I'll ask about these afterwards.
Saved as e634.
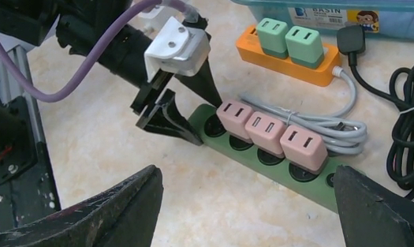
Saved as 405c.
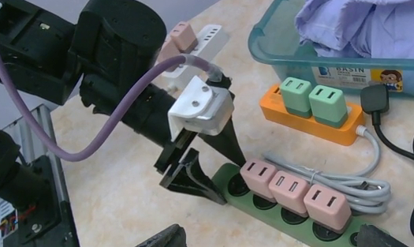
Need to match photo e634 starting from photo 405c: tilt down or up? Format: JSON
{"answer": "down"}
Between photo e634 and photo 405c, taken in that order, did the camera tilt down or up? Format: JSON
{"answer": "up"}
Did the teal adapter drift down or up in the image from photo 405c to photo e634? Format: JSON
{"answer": "up"}
